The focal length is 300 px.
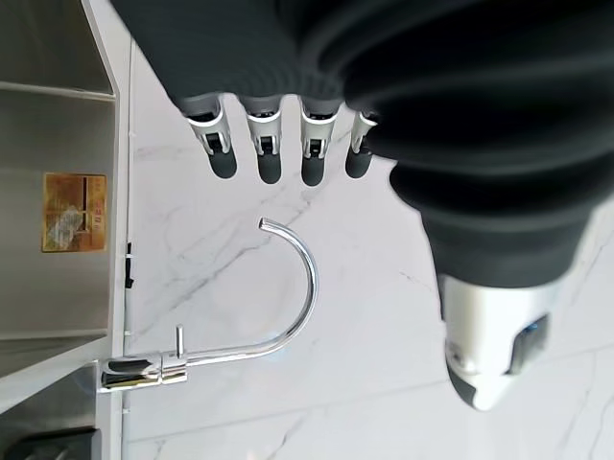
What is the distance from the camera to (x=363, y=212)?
687 mm

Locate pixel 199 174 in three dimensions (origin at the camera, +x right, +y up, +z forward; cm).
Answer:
(-21.6, 14.0, 57.4)

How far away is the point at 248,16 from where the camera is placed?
6.1 cm

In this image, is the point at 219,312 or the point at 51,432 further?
the point at 219,312

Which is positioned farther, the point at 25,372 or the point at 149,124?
the point at 149,124

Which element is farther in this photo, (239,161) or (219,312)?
(239,161)

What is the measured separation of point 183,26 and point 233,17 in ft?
0.039

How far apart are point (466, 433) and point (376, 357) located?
0.297 m

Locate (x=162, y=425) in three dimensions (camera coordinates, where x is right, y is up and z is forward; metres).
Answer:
(-0.243, -0.292, 0.488)

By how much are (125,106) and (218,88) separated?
0.570 metres

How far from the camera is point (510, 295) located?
0.062 m

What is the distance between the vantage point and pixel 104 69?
39.9cm

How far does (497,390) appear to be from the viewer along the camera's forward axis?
79 mm

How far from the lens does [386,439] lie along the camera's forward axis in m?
0.616

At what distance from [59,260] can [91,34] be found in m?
0.278

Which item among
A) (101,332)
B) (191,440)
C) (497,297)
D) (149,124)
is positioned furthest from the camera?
(149,124)

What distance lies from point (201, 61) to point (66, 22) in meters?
0.404

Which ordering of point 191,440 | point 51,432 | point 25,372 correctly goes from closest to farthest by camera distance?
point 25,372 < point 51,432 < point 191,440

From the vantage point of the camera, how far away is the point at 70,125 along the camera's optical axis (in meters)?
0.416

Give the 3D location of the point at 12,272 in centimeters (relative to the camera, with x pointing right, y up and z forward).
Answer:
(-36.8, -3.1, 36.4)

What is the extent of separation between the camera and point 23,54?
0.352 meters

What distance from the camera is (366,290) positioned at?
65.6cm

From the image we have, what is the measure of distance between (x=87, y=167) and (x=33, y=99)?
0.115 metres
